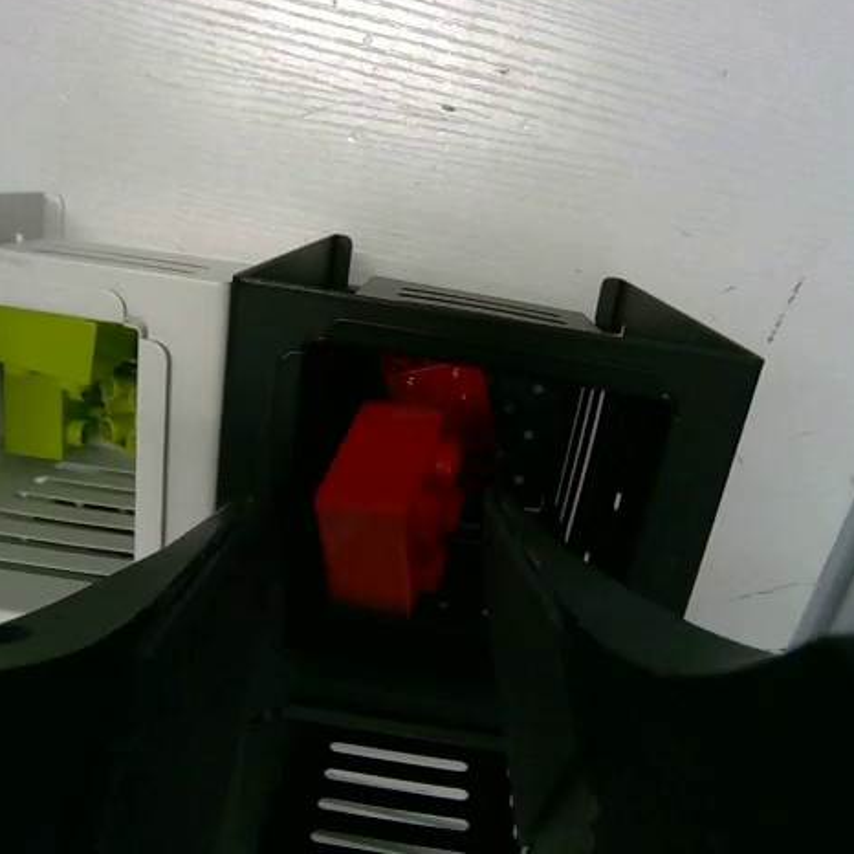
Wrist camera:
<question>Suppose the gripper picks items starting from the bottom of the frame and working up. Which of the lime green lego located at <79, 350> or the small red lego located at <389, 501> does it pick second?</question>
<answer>The lime green lego</answer>
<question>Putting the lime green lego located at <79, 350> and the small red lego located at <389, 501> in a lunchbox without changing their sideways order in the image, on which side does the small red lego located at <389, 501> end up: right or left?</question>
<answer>Right</answer>
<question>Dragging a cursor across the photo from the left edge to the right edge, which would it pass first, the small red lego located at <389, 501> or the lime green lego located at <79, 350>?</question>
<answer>The lime green lego</answer>
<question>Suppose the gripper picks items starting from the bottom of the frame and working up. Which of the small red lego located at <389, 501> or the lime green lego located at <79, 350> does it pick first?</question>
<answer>The small red lego</answer>
